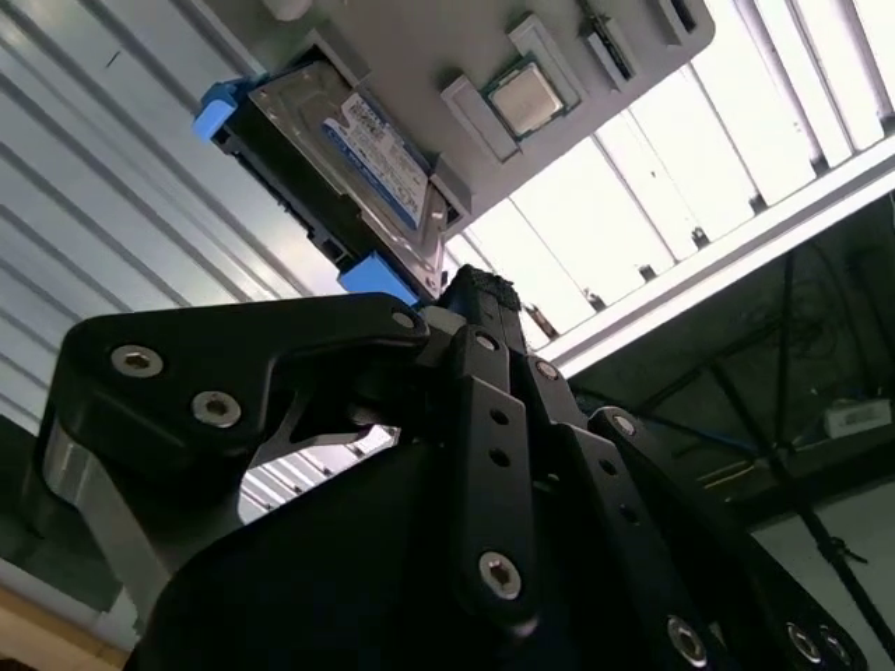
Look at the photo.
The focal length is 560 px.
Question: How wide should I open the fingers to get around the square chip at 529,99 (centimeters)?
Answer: 3.0

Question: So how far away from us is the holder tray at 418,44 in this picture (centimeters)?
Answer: 30.6

